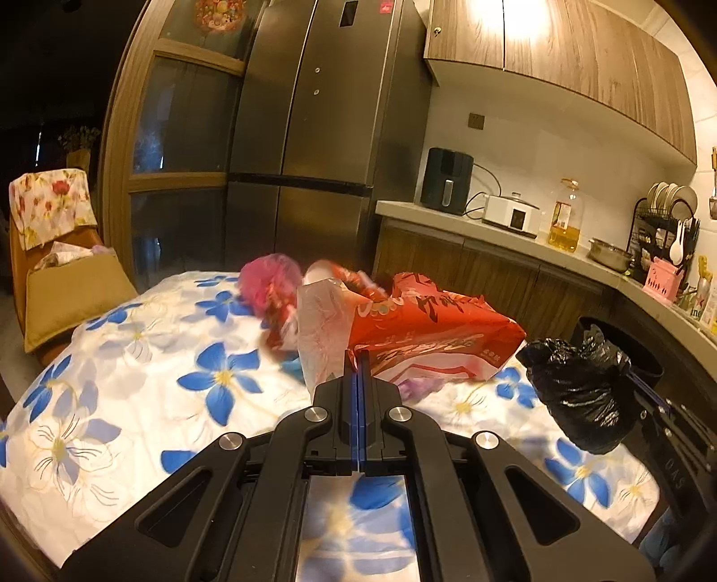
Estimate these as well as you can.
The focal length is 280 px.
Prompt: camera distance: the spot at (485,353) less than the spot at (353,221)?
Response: Yes.

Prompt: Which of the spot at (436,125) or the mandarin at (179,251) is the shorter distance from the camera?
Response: No mandarin in view, so I can't say.

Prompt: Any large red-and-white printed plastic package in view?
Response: Yes.

